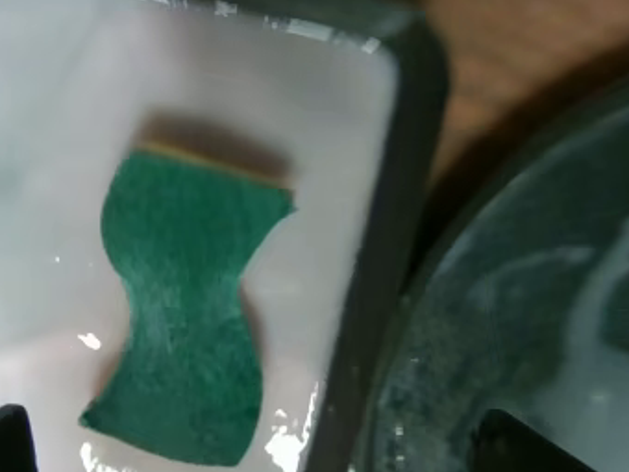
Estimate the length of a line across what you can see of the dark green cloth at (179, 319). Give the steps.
Physical span ≈ 11.3 cm
Edge pixels: (158, 453), (204, 165)
Span in the image = √((204 − 158)² + (453 − 165)²) = 292 px
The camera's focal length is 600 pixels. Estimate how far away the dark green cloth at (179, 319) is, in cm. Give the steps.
Distance = focal length × physical span / span in the image = 600 × 11.3 / 292 = 23.2 cm
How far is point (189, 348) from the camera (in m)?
0.227
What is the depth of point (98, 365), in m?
0.251
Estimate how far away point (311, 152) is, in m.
0.240
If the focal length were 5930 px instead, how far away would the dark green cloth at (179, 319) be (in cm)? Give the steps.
Distance = focal length × physical span / span in the image = 5930 × 11.3 / 292 = 229.5 cm
